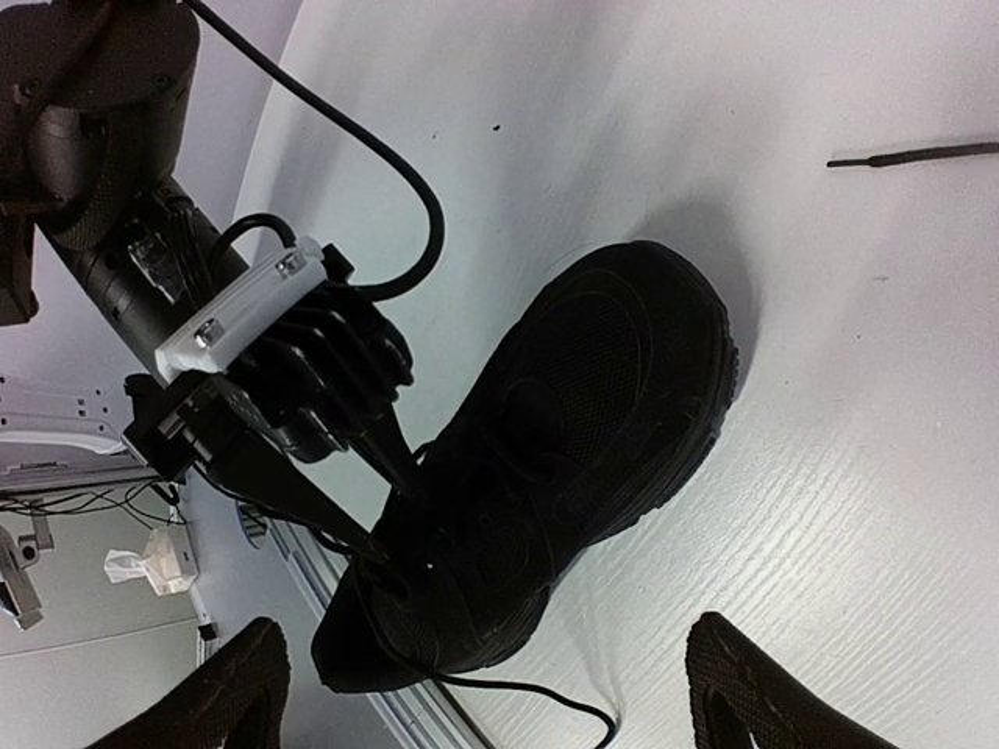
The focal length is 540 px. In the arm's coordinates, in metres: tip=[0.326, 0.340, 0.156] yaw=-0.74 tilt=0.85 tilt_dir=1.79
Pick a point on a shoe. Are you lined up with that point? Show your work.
Shoe: pixel (595, 409)
Going straight down, the gripper lands at: (746, 489)
Gap right in the image ≈ -0.038 m
Gap up in the image ≈ 0.037 m
Image right, in the arm's axes = (cos(yaw), sin(yaw)) = (cos(-0.74), sin(-0.74)) = (0.738, -0.674)
Image up, in the arm's axes = (-sin(yaw), cos(yaw)) = (0.674, 0.738)
Move = gap right × image right + gap up × image up = -0.038 × (0.738, -0.674) + 0.037 × (0.674, 0.738) = (-0.003, 0.053) m
Goal = tip + move = (0.326, 0.340) + (-0.003, 0.053) = (0.323, 0.393) m
Distance to move = √((-0.003)² + 0.053²) = 0.053 m
Lined up (within 0.02 m)? 0.053 ≥ 0.02, so no
